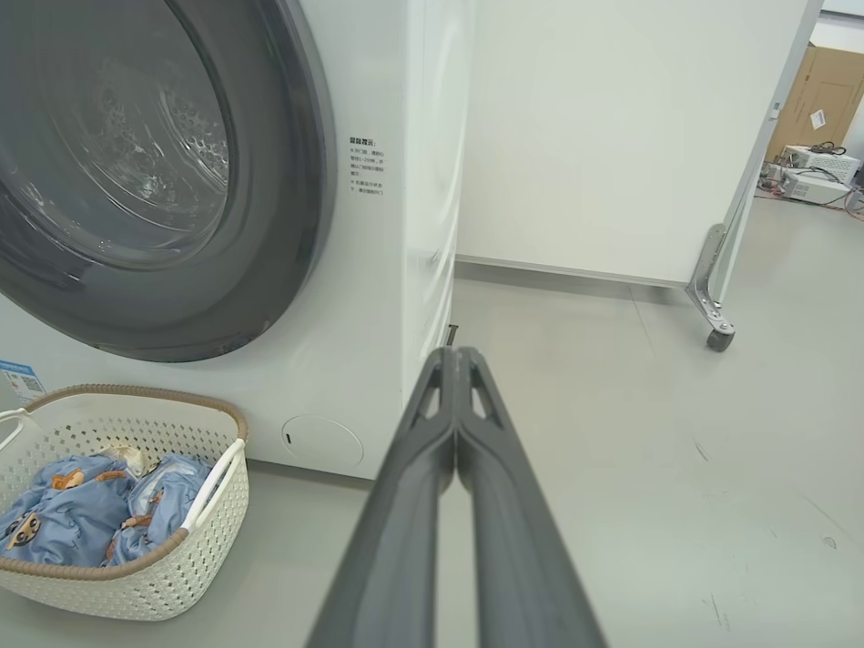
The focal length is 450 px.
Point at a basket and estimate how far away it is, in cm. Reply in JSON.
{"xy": [87, 419], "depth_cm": 55.6}
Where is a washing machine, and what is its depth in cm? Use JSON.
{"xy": [172, 153], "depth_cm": 43.0}
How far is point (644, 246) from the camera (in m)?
0.993
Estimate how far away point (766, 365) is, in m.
0.897
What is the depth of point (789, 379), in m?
0.859
